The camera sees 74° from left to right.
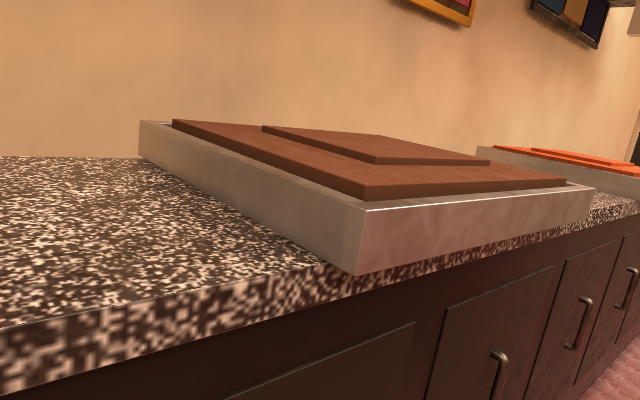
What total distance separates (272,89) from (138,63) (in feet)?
1.32

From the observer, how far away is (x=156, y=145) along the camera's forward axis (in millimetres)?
773

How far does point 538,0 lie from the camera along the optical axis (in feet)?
7.14

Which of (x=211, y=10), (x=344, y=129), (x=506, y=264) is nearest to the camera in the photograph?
(x=506, y=264)

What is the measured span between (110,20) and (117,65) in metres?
0.10

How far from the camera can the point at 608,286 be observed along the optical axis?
152.5 centimetres

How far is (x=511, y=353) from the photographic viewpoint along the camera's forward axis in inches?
39.44

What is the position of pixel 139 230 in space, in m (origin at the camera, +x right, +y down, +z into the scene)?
(-0.193, 0.033, 0.458)

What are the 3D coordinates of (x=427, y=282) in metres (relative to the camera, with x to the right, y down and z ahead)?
(0.163, 0.125, 0.649)

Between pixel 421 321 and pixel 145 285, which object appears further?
pixel 421 321

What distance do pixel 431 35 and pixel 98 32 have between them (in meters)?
1.27

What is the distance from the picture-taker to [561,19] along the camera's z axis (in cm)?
249.2

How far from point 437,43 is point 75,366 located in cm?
180.4

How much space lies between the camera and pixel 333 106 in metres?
1.50

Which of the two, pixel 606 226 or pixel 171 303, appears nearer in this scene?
pixel 171 303

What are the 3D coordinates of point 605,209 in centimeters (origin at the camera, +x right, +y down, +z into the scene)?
(76.3, 2.5, 114.4)

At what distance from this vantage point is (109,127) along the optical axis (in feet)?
3.41

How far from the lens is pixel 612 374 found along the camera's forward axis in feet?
6.84

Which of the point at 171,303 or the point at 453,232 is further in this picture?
the point at 453,232

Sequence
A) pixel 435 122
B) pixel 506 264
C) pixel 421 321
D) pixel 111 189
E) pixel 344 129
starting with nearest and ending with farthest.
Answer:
1. pixel 111 189
2. pixel 421 321
3. pixel 506 264
4. pixel 344 129
5. pixel 435 122

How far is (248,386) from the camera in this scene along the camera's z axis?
1.490 feet

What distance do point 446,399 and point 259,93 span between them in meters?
0.95

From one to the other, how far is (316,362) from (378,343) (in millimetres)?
118
